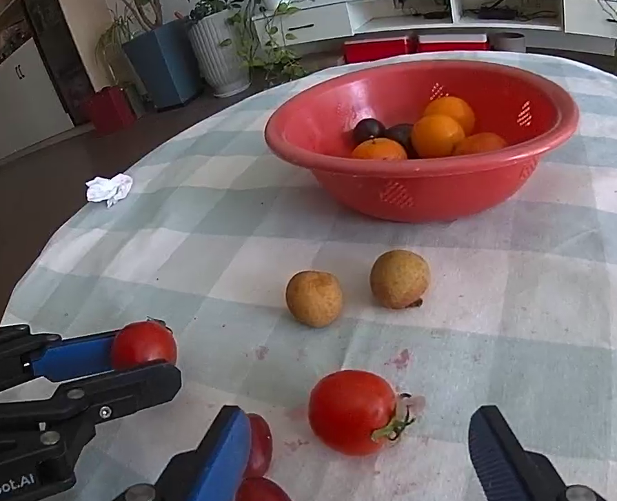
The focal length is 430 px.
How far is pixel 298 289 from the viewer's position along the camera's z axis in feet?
0.642

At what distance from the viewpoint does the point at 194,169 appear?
0.384m

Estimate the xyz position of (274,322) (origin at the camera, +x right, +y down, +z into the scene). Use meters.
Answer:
(-0.017, 0.037, 0.213)

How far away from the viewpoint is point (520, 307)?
0.177 m

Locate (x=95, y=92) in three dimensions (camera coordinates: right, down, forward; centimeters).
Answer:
(-161.1, -121.8, 274.0)

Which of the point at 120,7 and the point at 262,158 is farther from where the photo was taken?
the point at 120,7

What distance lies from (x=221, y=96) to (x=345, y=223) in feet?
7.769

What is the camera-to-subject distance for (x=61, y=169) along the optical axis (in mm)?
2513

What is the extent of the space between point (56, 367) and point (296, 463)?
12.1cm

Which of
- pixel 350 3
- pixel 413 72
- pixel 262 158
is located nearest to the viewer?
pixel 413 72

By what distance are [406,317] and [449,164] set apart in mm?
74

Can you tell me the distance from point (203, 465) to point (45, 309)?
27.5cm

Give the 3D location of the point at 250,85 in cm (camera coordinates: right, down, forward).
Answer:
(-35.0, -96.1, 232.0)

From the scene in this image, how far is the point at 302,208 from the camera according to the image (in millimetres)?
287

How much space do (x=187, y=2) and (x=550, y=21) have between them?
2.025m

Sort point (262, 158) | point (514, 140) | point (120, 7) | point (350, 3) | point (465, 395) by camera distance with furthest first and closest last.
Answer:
point (120, 7) → point (350, 3) → point (262, 158) → point (514, 140) → point (465, 395)

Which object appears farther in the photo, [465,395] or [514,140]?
[514,140]

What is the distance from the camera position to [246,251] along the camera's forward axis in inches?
10.50

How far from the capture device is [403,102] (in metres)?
0.326

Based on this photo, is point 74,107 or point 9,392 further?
point 74,107

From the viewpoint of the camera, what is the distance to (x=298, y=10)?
6.131 ft

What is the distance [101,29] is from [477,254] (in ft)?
10.908

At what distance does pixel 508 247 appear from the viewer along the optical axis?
207 millimetres
